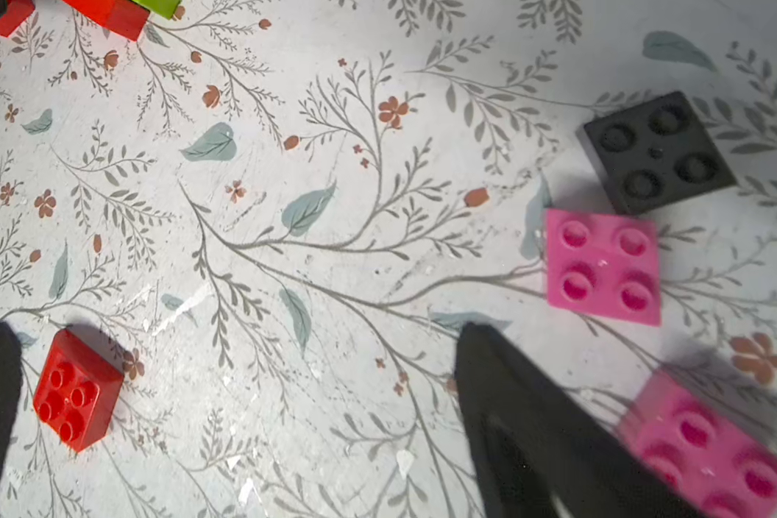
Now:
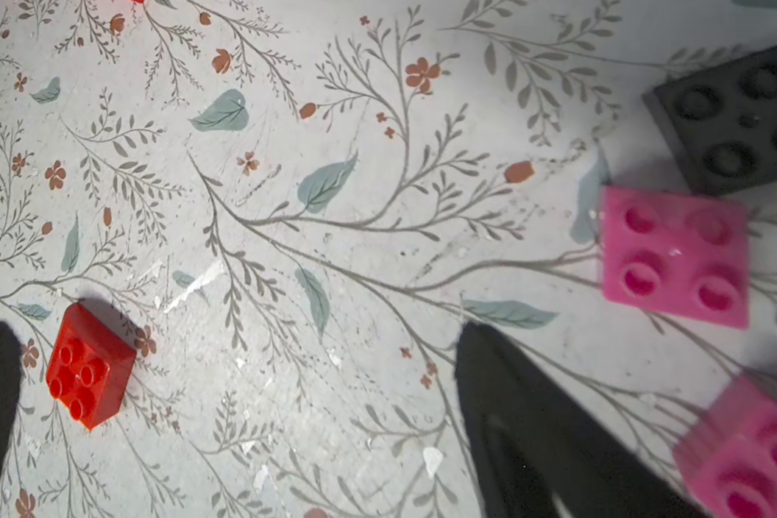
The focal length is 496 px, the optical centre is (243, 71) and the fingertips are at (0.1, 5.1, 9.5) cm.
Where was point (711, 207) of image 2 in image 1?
[630, 225]
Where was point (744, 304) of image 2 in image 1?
[658, 306]
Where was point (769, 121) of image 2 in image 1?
[671, 153]
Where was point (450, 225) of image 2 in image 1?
[418, 245]
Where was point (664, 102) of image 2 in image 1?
[591, 137]
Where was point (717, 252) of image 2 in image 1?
[635, 262]
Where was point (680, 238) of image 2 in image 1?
[606, 250]
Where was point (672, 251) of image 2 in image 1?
[600, 262]
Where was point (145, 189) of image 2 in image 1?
[135, 216]
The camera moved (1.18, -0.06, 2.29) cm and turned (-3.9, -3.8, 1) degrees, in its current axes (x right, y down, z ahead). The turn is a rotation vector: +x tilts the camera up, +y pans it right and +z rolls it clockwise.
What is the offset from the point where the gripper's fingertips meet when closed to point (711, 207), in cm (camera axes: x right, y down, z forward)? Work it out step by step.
Match in image 1: (630, 225)
Lens distortion: small
With the camera's turn undone = (630, 225) rotated by (3.9, 3.8, -1) degrees = (680, 189)
Parallax in x = 680 - 711 = -31 px
Pixels from centre = 680 - 243 = 437 px
Depth = (focal length * move right - pixels from centre * move ahead) / parallax = (496 * 1.18 - 437 * 2.29) / (-31) = (585.28 - 1000.73) / (-31) = -415.45 / (-31) = 13.4 cm
Right of the camera ≈ 12.7 cm
Down from the camera ≈ 3.5 cm
From the fingertips = (right, down, depth) - fingertips = (12.7, 3.5, 13.4) - (0.1, 5.1, 9.5) = (12.6, -1.6, 3.9) cm
Between the fingers? no
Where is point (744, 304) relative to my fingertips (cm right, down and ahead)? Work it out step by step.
Match in image 1: (658, 306)
Lens distortion: small
With the camera's turn undone = (658, 306) rotated by (3.9, 3.8, -1) degrees = (707, 271)
Parallax in x = 707 - 744 = -37 px
Pixels from centre = 707 - 243 = 464 px
Depth = (focal length * move right - pixels from centre * move ahead) / parallax = (496 * 1.18 - 464 * 2.29) / (-37) = (585.28 - 1062.56) / (-37) = -477.28 / (-37) = 12.9 cm
Right of the camera ≈ 13.1 cm
Down from the camera ≈ 5.7 cm
From the fingertips = (right, down, depth) - fingertips = (13.1, 5.7, 12.9) - (0.1, 5.1, 9.5) = (13.0, 0.6, 3.4) cm
Between the fingers? no
